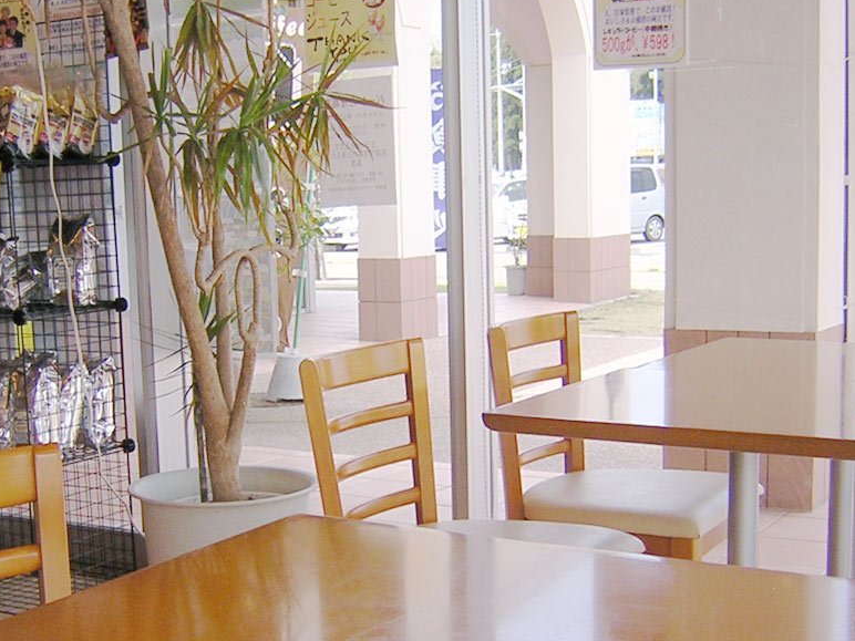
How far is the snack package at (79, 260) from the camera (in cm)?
397.9
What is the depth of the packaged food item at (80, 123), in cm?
399.0
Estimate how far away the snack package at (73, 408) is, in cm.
397.1
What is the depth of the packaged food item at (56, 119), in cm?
391.6
